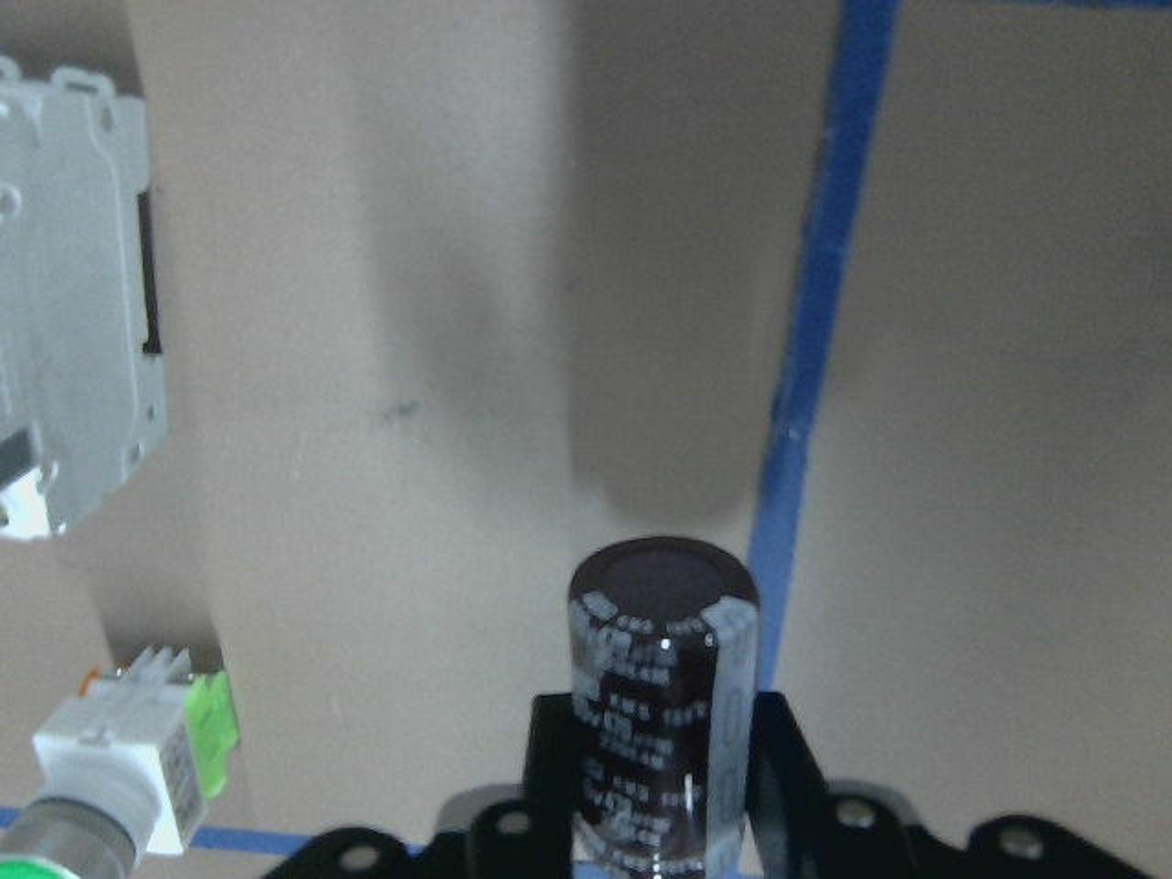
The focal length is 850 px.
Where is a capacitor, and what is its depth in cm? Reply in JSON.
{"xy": [665, 618], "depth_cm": 12.9}
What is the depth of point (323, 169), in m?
0.16
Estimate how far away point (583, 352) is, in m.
0.17
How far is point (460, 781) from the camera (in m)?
0.23
